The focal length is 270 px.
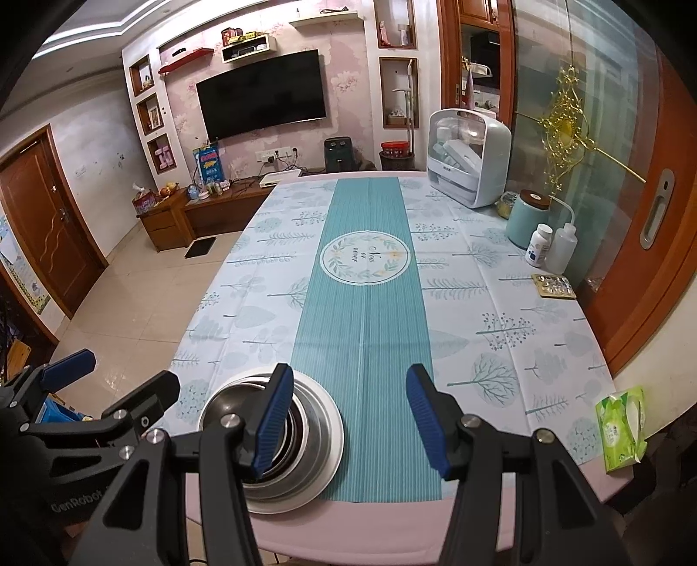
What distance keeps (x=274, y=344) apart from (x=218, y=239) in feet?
6.97

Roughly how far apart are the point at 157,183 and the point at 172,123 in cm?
69.3

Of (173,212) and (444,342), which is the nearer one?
(444,342)

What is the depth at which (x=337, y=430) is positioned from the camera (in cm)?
32.2

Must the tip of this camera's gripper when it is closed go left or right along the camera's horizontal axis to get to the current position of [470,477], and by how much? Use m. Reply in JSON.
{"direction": "right", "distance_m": 0.033}

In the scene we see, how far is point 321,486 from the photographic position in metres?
0.27

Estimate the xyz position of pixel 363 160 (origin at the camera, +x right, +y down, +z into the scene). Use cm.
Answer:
(11.3, -117.9, 203.5)

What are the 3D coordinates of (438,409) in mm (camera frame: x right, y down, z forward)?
(33, 42, 91)

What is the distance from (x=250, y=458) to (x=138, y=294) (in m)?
2.52

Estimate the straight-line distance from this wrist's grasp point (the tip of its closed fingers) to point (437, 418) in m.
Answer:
0.05

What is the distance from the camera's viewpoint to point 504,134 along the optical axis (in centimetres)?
55.1

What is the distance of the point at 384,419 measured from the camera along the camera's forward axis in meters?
0.34

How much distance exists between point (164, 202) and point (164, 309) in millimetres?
1047

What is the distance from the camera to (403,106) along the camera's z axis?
1641 millimetres

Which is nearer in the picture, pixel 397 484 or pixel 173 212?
pixel 397 484

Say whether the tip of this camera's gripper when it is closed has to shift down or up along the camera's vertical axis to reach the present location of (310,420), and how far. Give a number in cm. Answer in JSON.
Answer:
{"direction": "down", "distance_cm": 11.6}

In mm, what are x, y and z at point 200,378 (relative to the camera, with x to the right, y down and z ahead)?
(-268, 140, 408)

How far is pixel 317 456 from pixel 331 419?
0.06 m

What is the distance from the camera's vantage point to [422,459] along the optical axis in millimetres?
298

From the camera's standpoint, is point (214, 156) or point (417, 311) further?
point (214, 156)

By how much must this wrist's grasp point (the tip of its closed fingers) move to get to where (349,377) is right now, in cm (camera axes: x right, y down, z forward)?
(-0.3, 8.2, 26.8)

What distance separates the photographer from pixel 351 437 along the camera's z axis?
33.1 cm

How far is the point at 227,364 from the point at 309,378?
0.535 feet

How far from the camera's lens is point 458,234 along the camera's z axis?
0.64 meters

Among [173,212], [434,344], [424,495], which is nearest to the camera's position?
[424,495]

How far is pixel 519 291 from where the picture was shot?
1.595 feet

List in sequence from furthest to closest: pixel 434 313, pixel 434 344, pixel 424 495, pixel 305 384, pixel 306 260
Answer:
1. pixel 306 260
2. pixel 434 313
3. pixel 434 344
4. pixel 305 384
5. pixel 424 495
